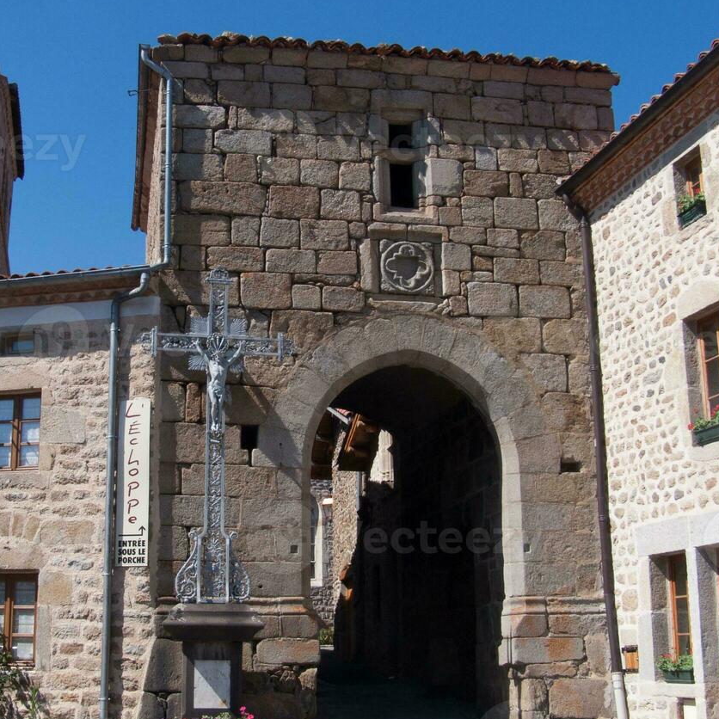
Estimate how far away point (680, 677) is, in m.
9.344
